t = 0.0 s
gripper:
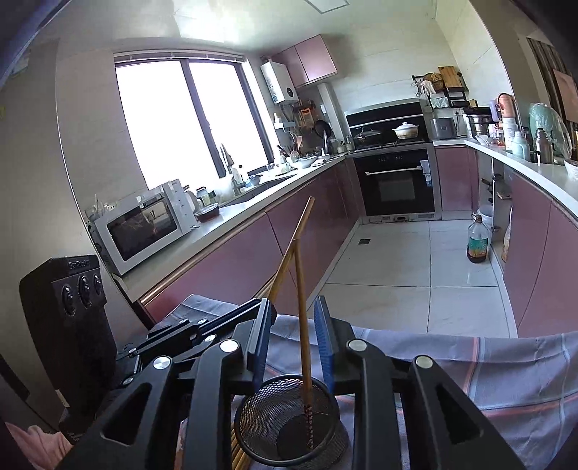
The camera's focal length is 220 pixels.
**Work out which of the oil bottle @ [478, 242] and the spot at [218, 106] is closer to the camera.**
oil bottle @ [478, 242]

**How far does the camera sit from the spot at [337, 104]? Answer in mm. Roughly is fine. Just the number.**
2240

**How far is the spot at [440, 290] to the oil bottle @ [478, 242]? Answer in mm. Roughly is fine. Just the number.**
469

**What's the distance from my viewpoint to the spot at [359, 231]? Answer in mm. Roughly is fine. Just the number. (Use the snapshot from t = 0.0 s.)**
2245

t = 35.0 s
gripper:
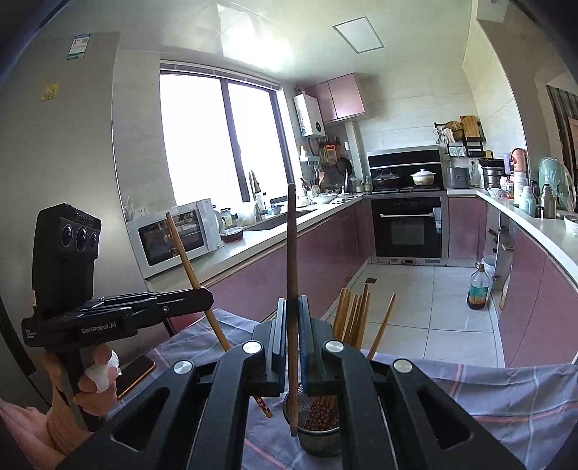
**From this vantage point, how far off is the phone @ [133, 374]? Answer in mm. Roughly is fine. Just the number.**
361

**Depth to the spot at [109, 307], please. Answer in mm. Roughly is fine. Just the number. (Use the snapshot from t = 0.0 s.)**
426

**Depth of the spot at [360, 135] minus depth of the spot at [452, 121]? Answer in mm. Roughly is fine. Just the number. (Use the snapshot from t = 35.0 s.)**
764

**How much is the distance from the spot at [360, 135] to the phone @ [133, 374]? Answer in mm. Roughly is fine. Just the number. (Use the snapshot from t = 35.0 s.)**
3033

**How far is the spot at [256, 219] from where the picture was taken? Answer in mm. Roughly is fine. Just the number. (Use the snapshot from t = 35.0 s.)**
1673

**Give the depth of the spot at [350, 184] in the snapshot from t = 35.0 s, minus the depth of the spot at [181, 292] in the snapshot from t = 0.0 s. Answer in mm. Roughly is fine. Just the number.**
1723

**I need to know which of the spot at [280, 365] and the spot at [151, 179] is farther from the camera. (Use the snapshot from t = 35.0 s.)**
spot at [151, 179]

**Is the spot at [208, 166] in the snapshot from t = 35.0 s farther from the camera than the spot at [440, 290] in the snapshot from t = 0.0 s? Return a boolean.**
true

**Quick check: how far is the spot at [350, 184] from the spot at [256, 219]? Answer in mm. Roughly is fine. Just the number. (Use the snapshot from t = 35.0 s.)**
1313

